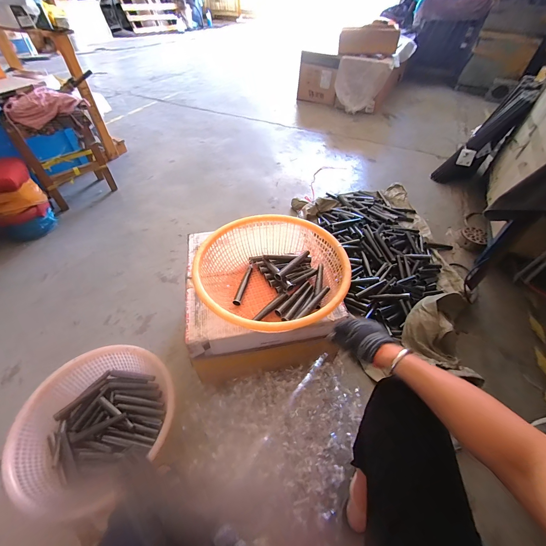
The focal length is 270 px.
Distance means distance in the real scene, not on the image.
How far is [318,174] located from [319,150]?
1.135ft

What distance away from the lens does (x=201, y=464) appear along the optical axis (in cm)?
74.4

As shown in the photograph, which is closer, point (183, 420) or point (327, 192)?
point (183, 420)

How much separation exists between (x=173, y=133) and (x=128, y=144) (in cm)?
36.3

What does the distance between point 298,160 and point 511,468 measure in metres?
1.965

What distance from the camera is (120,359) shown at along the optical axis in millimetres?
875

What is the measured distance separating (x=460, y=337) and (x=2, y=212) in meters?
1.982

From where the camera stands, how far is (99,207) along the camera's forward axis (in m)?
1.540

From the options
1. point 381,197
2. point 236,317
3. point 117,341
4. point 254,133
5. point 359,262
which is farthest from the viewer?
point 254,133

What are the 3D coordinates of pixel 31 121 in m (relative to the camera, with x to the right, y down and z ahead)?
(-1.067, -0.670, 1.191)

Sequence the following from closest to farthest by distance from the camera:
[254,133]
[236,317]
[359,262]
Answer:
[236,317]
[359,262]
[254,133]

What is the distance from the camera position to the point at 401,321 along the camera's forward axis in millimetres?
1026

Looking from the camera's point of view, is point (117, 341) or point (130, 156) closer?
point (117, 341)

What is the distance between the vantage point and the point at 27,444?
0.704m

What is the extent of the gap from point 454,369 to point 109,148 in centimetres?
224.4

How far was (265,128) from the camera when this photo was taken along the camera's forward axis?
2.332m

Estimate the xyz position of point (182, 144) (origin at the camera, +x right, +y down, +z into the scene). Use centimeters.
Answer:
(-68.6, -97.5, 205.0)

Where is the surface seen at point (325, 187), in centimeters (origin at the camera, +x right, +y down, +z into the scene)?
(33.4, -54.5, 172.7)

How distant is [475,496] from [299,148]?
81.55 inches

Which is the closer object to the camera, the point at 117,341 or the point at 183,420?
the point at 183,420

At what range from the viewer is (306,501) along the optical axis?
0.637 meters

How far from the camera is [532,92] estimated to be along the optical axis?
126.3 cm

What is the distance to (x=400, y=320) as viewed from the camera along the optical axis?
3.376ft
